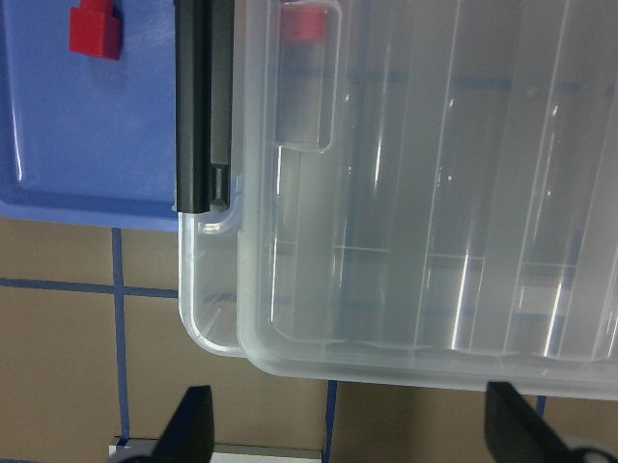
1. left or right for the red block at pixel (93, 28)
Left
2. The red block at pixel (93, 28) - up or down from the gripper axis in the wrist image?
Up
3. Question for the scene: gripper goes 0.2 meters ahead in its facing direction — is the red block at pixel (93, 28) still beyond it? (Y/N)
Y
